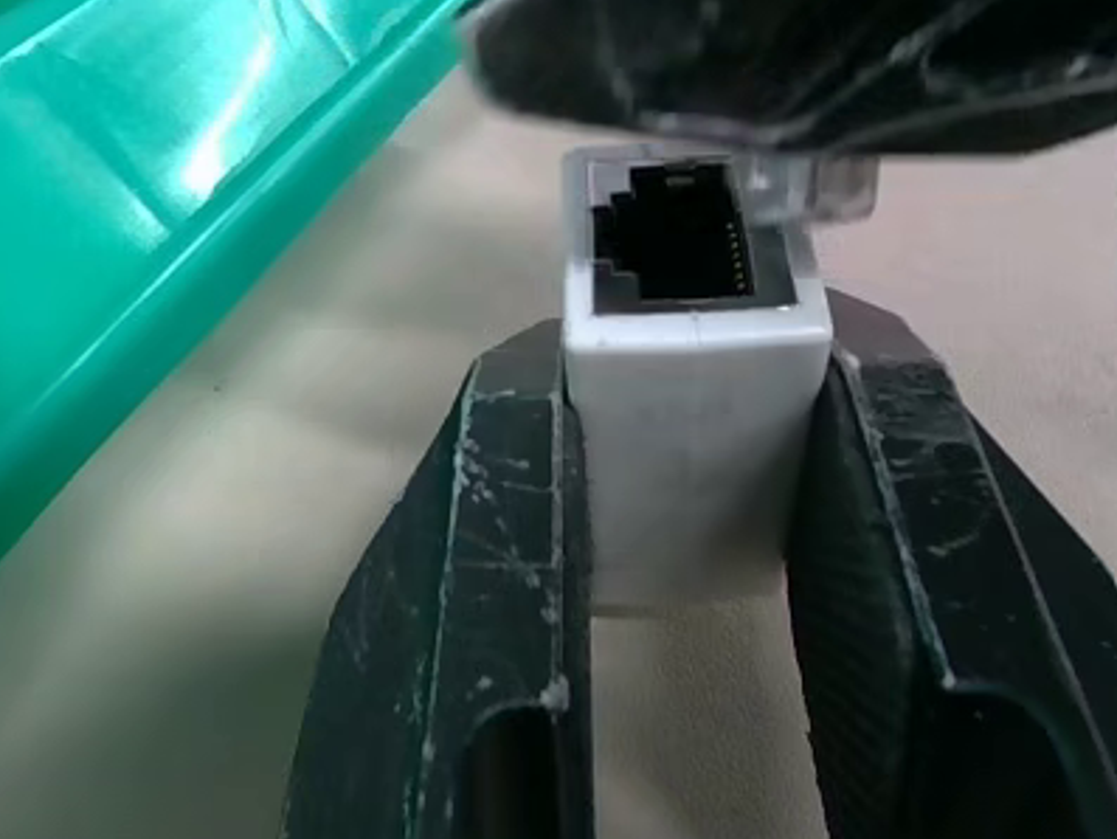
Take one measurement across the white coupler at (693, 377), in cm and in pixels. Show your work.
Physical size ≈ 1.7 cm
Endpoints: (569, 377), (822, 377)
Size in the image = 822 − 569 = 253 px
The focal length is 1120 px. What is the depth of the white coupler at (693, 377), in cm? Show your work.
Distance = focal length × physical size / size in the image = 1120 × 1.7 / 253 = 7.5 cm
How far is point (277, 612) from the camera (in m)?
0.104
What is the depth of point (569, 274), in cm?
8.1
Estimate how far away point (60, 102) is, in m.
0.081
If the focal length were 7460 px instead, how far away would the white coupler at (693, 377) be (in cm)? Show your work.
Distance = focal length × physical size / size in the image = 7460 × 1.7 / 253 = 50.1 cm
